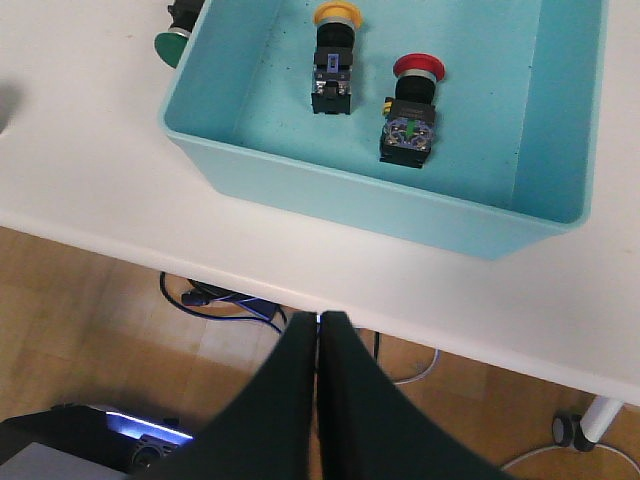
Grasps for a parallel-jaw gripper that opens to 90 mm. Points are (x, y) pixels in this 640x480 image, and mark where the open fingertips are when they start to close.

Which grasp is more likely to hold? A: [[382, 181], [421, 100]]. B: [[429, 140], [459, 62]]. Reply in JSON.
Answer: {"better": "A", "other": "finger_hits_object"}

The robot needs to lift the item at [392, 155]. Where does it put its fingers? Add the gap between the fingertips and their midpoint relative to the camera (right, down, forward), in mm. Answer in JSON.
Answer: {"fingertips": [[367, 132], [443, 144]], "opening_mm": 57, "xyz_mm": [67, -68, 373]}

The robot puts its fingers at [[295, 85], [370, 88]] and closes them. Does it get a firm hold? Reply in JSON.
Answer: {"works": true}

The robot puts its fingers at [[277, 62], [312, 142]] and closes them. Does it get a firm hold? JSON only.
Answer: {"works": false, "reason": "slips"}

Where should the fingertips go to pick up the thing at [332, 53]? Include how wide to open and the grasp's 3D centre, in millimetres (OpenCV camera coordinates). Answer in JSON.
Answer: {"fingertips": [[299, 89], [364, 93]], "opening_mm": 51, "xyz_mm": [12, -107, 387]}

